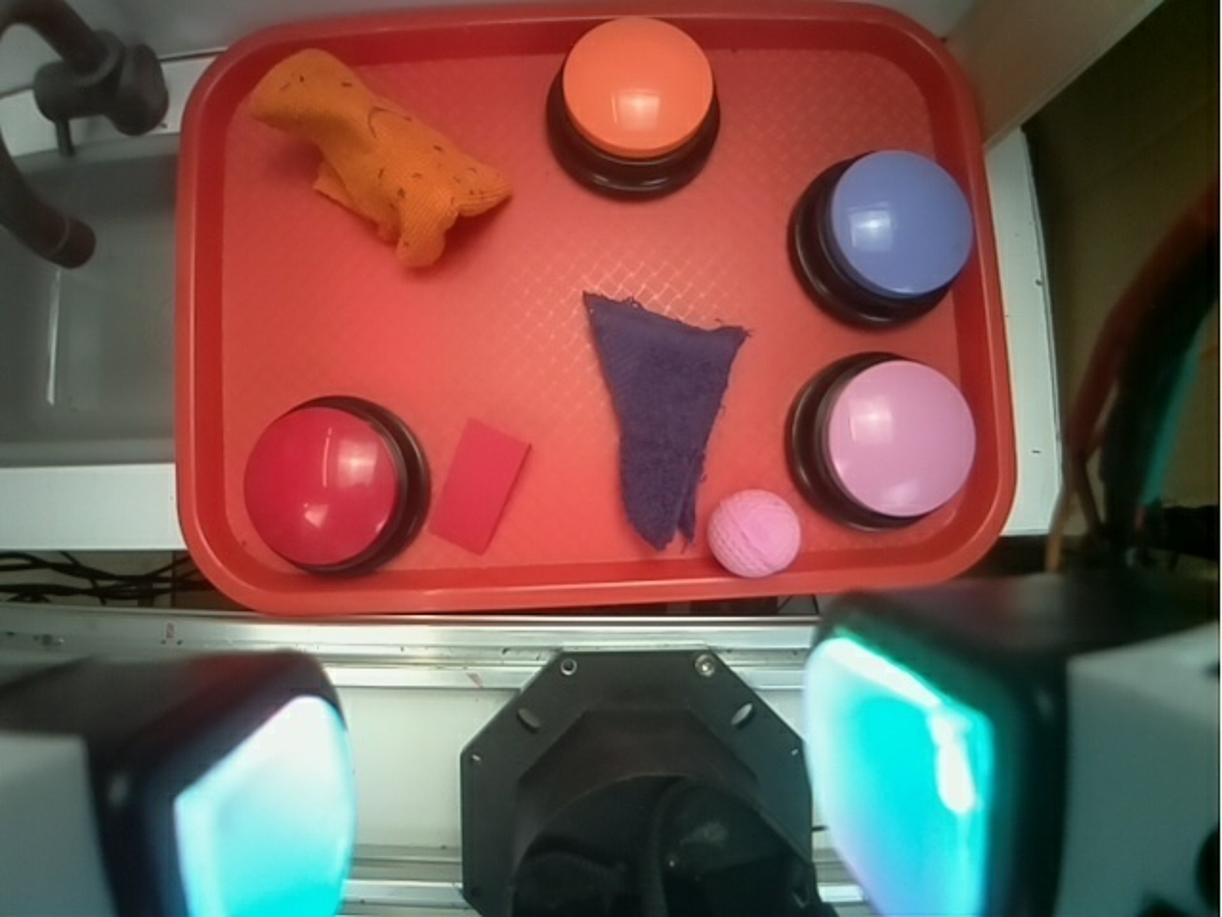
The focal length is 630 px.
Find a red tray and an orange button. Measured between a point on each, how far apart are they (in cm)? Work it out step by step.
Red tray: at (516, 344), depth: about 31.1 cm
Orange button: at (636, 96), depth: about 28.8 cm
Gap across the image: about 12.7 cm
Depth gap = 31.1 - 28.8 = 2.3 cm
Distance = sqrt(gap across the image^2 + depth gap^2) = sqrt(12.7^2 + 2.3^2) = 12.9 cm
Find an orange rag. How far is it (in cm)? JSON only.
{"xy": [380, 153], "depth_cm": 26.3}
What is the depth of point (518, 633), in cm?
29.4
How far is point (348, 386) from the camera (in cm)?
30.8
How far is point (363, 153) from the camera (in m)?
0.264
